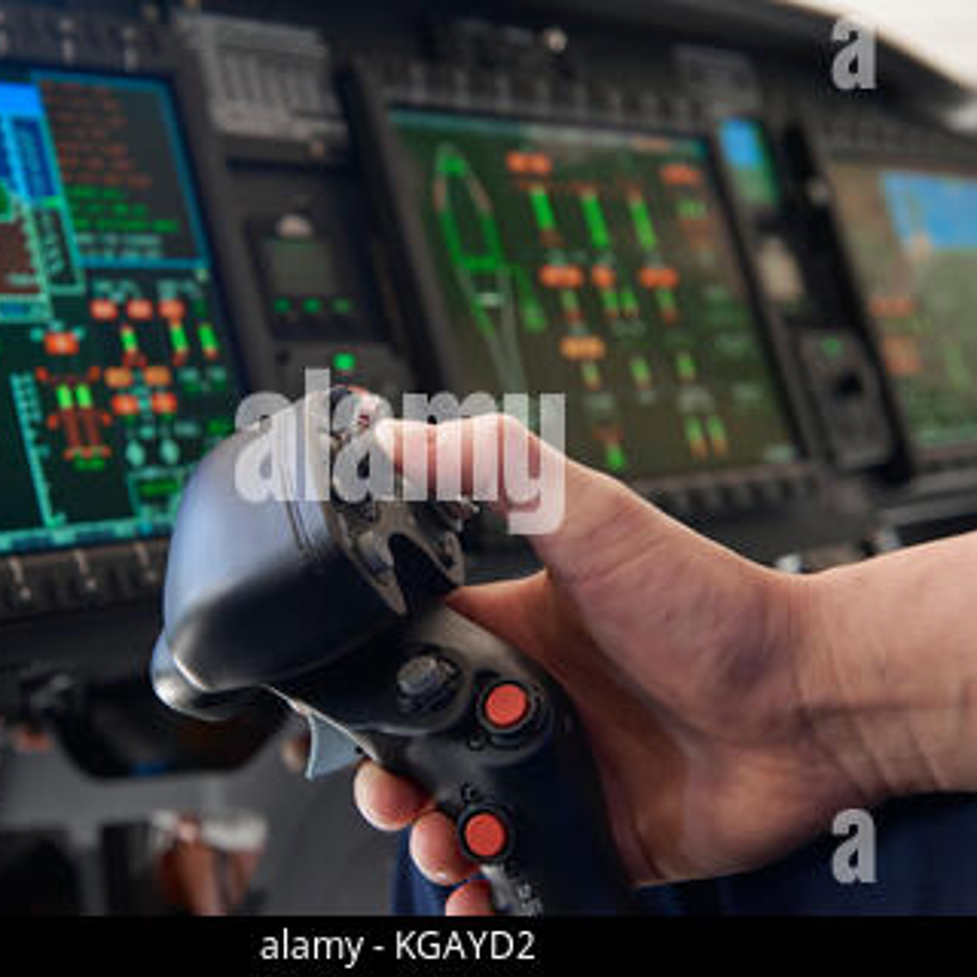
[request] The black joystick grip at <380, 654> — depth? A rough figure will do. Tell me briefly.
[reply] It's roughly 0.57 m from the lens.
